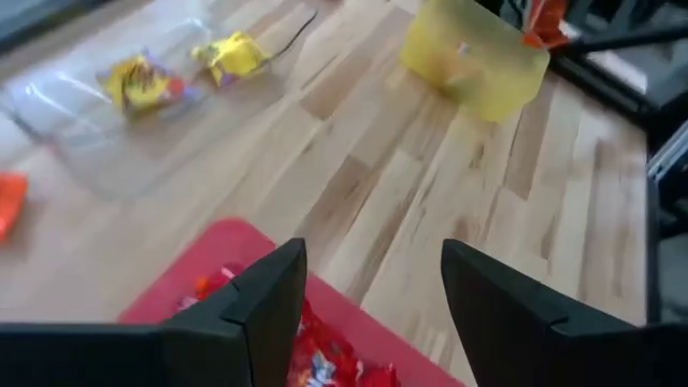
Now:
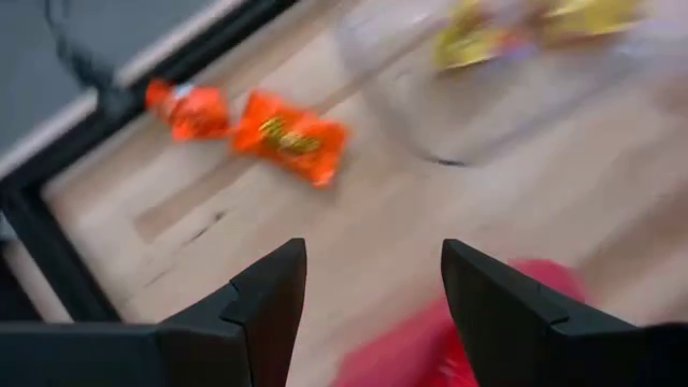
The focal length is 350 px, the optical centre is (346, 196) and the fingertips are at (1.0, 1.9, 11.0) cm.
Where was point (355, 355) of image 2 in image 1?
out of view
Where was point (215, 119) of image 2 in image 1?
out of view
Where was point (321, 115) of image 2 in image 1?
out of view
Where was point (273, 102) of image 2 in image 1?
out of view
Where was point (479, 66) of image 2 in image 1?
[166, 107]
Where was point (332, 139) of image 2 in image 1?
[15, 188]
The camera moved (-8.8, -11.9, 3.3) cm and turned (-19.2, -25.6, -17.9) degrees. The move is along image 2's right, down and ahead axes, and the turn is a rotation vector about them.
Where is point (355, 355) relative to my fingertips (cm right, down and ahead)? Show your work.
Match in image 1: out of view, so can't triangulate
Depth ≈ 28.3 cm
Right of the camera = (x - centre x) · depth / focal length = (355 - 346) · 28.3 / 350 = 0.7 cm
Down from the camera = (y - centre y) · depth / focal length = (355 - 196) · 28.3 / 350 = 12.9 cm
From the fingertips = (right, down, depth) - fingertips = (0.7, 12.9, 28.3) - (1.0, 1.9, 11.0) = (-0.3, 11.0, 17.3) cm
Between the fingers? no
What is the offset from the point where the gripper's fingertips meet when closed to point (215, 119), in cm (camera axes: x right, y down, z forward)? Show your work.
Match in image 1: out of view, so can't triangulate
Depth ≈ 27.7 cm
Right of the camera = (x - centre x) · depth / focal length = (215 - 346) · 27.7 / 350 = -10.4 cm
Down from the camera = (y - centre y) · depth / focal length = (119 - 196) · 27.7 / 350 = -6.1 cm
From the fingertips = (right, down, depth) - fingertips = (-10.4, -6.1, 27.7) - (1.0, 1.9, 11.0) = (-11.4, -8.0, 16.7) cm
Between the fingers? no
